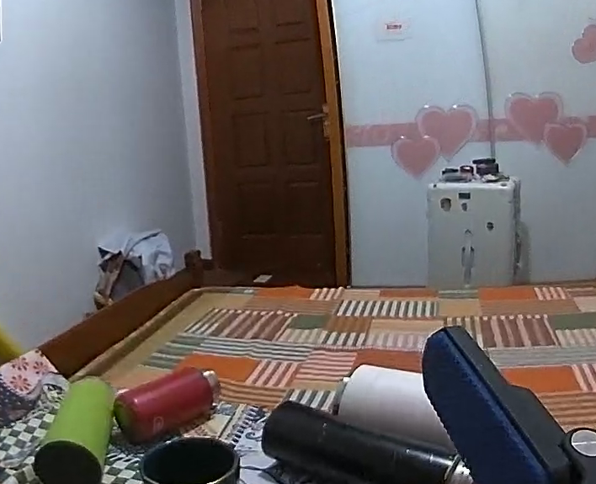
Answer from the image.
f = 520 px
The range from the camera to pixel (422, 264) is 2.435 m.
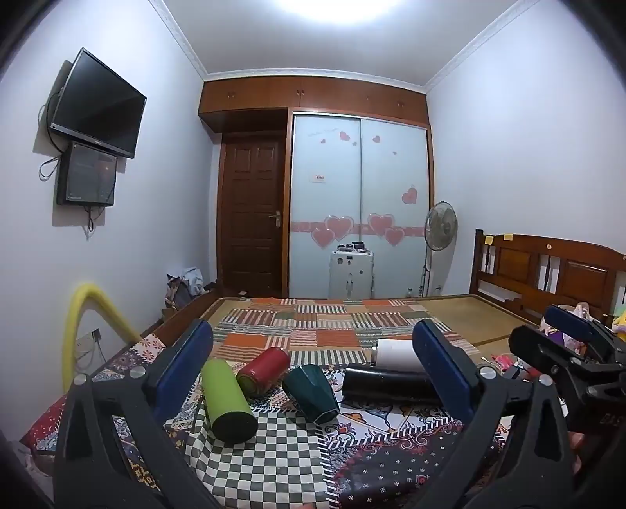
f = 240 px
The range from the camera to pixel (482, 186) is 1.527 m.
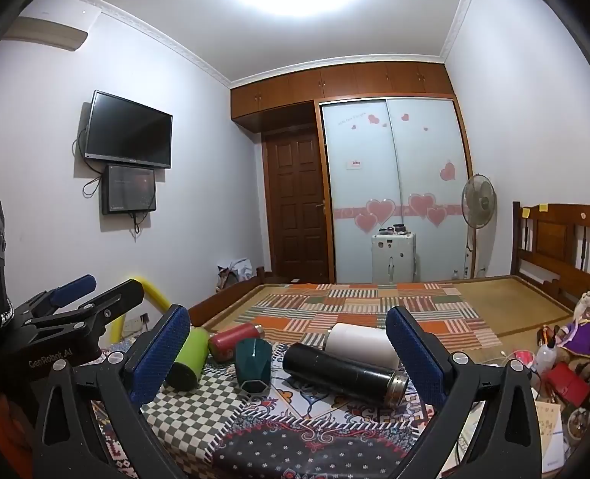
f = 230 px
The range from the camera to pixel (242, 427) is 0.249 m.
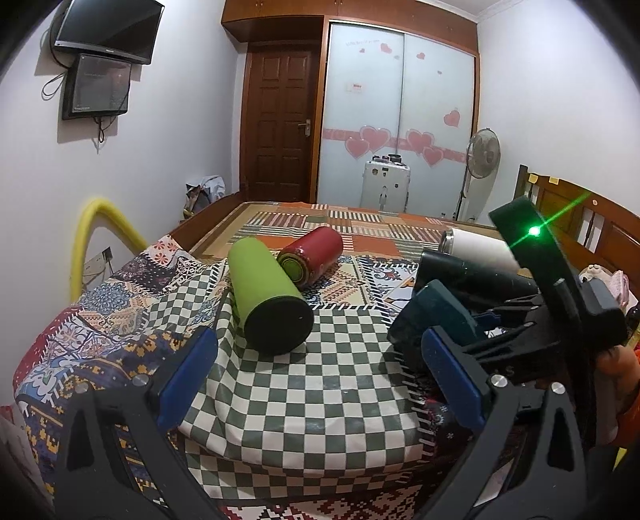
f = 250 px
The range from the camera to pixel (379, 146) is 2.029 m.
